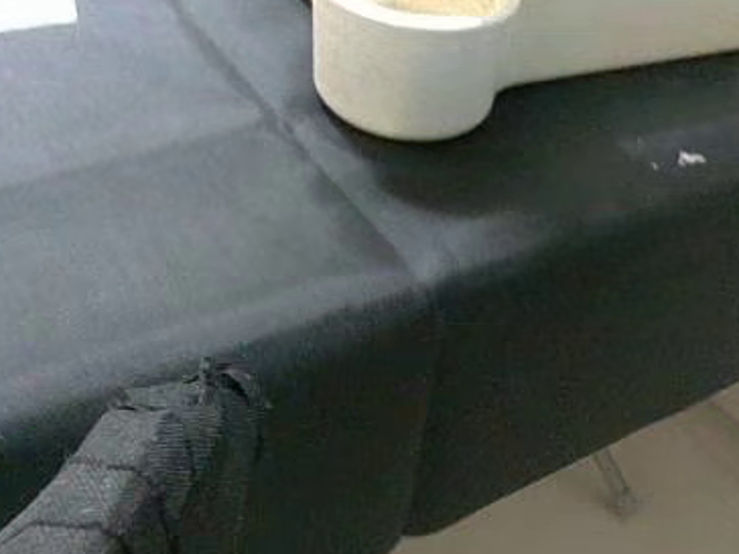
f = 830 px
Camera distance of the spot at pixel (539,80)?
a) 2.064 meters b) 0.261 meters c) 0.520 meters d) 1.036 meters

b)

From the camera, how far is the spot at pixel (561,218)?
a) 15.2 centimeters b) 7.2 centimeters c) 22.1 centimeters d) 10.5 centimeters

c)

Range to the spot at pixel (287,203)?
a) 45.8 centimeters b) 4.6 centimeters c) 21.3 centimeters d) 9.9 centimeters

c)

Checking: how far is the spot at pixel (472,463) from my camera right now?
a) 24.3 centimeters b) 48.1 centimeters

a)

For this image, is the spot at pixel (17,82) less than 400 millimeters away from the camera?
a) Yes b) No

a)

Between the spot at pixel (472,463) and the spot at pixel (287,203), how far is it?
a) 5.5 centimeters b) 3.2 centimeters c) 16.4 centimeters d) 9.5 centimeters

d)

